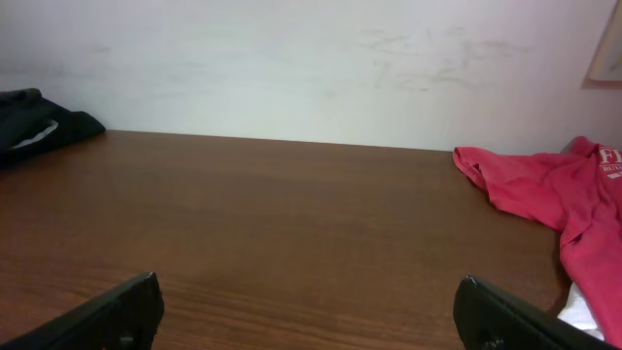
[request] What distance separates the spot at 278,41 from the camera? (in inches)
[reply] About 22.0in.
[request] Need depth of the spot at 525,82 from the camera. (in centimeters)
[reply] About 52.2cm.
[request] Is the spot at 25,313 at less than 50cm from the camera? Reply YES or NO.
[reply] YES.
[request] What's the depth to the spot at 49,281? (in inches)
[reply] About 12.7in.
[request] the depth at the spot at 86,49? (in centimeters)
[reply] About 62.8cm.
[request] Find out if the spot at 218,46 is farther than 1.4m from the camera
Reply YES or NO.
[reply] NO.
